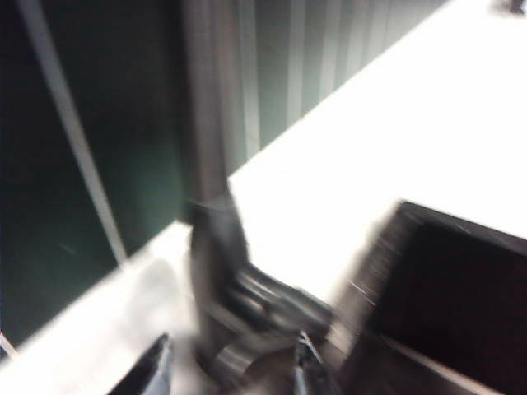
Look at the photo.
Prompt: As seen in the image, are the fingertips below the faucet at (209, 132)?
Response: Yep.

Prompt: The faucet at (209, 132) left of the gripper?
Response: yep

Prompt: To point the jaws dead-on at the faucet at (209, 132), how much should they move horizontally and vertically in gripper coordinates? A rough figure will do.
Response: 2 centimeters to the left, then 3 centimeters up.

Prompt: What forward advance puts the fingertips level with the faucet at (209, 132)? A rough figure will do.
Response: About 9 centimeters.

